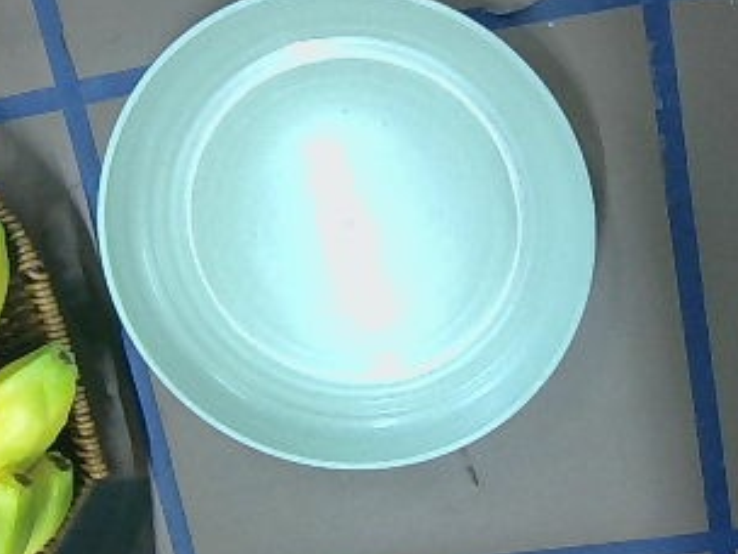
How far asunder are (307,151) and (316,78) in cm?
3.0

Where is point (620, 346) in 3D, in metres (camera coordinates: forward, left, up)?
(0.467, -0.104, -0.029)

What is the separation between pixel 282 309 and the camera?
0.474m

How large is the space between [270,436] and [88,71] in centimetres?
16.7

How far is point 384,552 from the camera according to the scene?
51.3 centimetres

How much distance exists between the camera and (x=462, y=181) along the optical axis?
44.7 centimetres

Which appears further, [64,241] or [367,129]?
[64,241]

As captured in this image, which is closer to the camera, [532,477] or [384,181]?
[384,181]

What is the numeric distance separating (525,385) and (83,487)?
0.626 feet

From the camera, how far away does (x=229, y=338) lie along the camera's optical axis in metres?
0.479

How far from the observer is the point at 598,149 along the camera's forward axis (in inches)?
17.44

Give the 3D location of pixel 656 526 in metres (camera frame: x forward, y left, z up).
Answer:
(0.491, -0.124, -0.107)

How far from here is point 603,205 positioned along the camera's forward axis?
0.450 m

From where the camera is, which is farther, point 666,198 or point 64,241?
point 64,241

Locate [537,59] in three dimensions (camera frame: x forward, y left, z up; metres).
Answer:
(0.435, -0.065, 0.084)

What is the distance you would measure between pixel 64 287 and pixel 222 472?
106 millimetres

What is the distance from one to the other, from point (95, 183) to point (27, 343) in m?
0.071

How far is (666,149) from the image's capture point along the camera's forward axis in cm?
43.9

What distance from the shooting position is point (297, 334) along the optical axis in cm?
47.7

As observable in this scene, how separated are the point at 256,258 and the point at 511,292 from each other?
0.345 ft

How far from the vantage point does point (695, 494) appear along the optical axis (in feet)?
1.586
